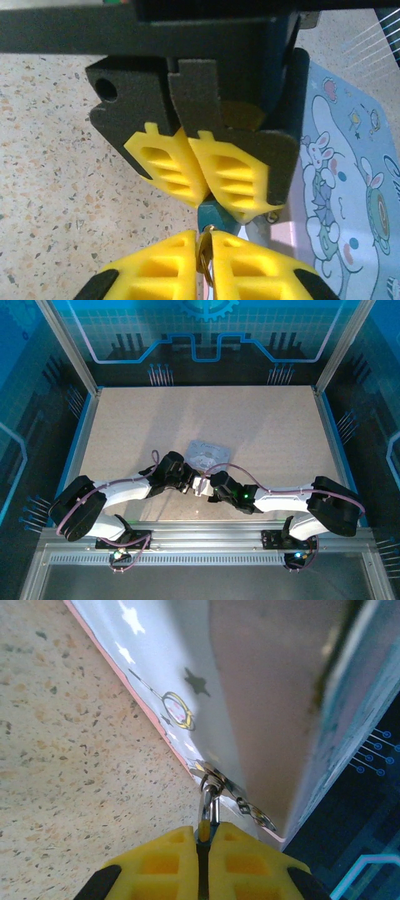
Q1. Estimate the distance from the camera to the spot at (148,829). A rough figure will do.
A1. 18 cm

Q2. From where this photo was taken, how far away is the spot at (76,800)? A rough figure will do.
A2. 11 cm

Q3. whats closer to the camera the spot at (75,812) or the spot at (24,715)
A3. the spot at (24,715)

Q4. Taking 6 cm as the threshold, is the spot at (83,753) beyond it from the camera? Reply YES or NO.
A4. YES

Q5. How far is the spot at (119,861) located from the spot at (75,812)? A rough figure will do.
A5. 7 cm

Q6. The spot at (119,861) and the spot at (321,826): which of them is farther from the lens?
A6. the spot at (321,826)

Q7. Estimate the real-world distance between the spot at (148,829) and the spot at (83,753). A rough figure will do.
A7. 10 cm

